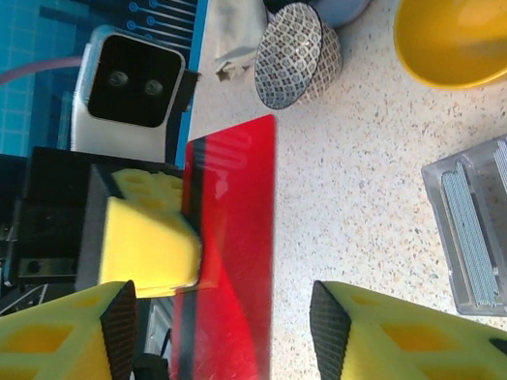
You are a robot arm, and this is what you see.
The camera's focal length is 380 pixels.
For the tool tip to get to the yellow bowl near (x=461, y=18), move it 18 centimeters to the right, 4 centimeters up and 23 centimeters forward.
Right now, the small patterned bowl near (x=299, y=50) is 41 centimeters from the gripper tips.
